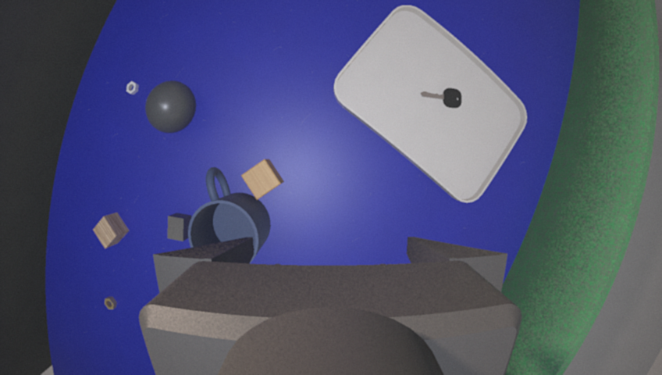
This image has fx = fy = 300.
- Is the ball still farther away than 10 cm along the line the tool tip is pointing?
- Yes
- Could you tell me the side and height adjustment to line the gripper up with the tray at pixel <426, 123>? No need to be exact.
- Right by 12 cm / up by 9 cm
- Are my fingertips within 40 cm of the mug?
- Yes
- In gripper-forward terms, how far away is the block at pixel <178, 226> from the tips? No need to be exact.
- About 19 cm
